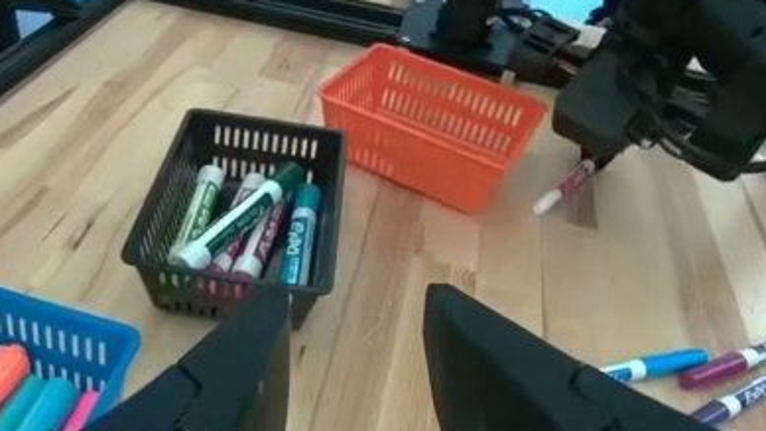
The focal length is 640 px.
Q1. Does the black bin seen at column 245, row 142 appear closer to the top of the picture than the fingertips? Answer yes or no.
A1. Yes

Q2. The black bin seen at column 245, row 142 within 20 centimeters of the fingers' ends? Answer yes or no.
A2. No

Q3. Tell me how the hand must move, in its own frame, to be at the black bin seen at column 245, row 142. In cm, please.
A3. Left by 5.3 centimeters / down by 5.7 centimeters / forward by 34.4 centimeters

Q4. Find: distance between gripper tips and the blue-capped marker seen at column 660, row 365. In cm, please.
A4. About 33.5 centimeters

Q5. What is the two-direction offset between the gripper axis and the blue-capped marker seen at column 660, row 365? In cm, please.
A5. Right by 19.7 centimeters / down by 15.8 centimeters

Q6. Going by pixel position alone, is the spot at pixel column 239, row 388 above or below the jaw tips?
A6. Below

